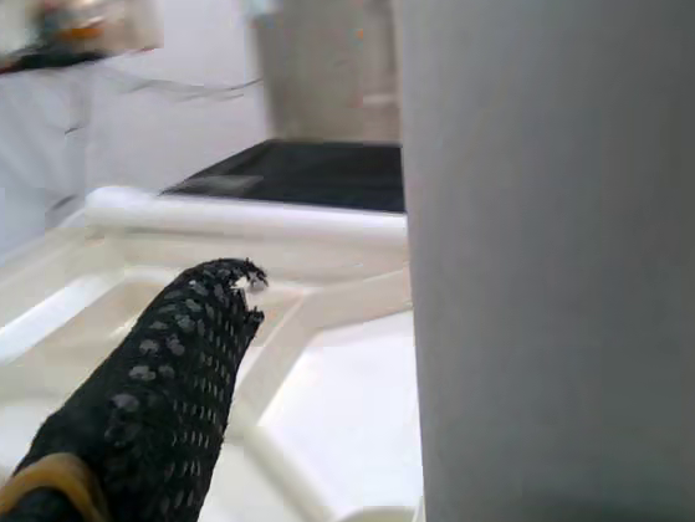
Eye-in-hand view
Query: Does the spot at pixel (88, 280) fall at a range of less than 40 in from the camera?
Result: yes
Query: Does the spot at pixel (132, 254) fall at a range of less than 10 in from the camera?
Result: no
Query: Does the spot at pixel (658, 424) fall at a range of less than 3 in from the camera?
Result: yes
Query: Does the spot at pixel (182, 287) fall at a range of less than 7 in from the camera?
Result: yes
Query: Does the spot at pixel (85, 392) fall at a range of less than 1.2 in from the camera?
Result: no
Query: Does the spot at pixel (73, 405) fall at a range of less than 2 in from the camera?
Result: no
